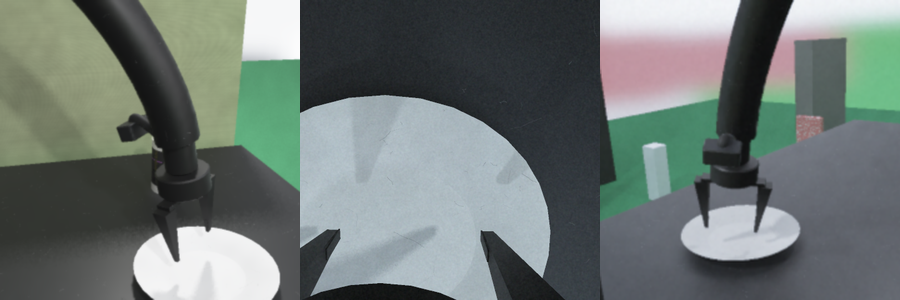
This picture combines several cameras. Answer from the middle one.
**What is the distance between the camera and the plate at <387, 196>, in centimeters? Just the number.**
18.5

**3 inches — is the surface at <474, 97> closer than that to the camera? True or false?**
False

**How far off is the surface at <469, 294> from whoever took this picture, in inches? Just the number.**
8.5

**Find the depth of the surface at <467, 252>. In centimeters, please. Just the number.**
20.8

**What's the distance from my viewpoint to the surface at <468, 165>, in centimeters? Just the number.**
18.0

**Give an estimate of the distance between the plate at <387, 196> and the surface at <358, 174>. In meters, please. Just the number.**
0.022

